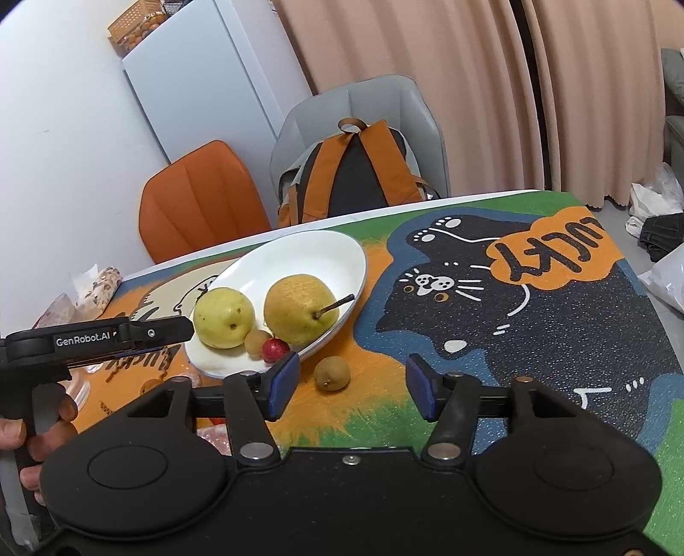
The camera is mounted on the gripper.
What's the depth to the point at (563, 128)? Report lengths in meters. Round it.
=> Somewhere near 1.10 m.
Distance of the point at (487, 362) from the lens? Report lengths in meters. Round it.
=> Roughly 0.21 m from the viewpoint.
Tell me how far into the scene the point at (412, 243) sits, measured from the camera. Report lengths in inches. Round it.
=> Roughly 14 in from the viewpoint.
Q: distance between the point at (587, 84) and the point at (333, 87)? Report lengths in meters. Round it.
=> It comes to 1.19 m.
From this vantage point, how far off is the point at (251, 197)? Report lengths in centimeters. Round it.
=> Close to 99 cm.
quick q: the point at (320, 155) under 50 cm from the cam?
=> No.
